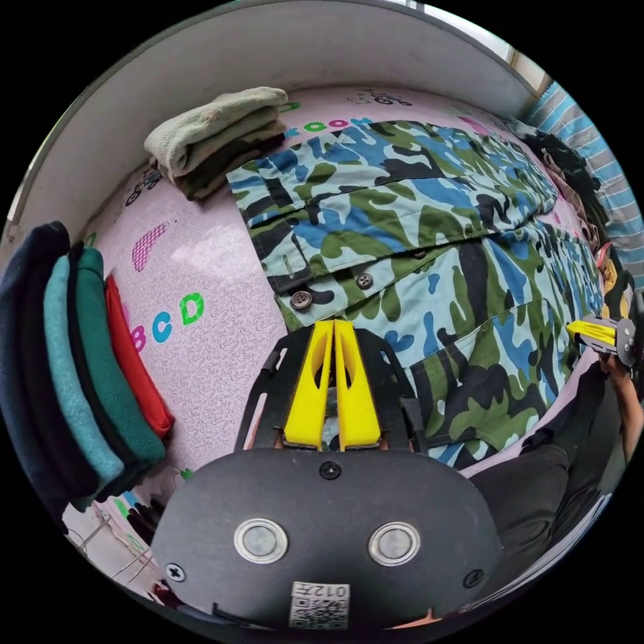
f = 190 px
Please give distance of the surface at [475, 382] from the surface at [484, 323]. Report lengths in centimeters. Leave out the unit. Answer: 7.4
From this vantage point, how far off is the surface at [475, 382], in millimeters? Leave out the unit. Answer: 177
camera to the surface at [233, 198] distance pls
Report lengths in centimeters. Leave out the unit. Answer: 23.7
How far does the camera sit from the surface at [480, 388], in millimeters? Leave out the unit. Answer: 174
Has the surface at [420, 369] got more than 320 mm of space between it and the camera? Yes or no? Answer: no
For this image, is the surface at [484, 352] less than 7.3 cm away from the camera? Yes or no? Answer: no
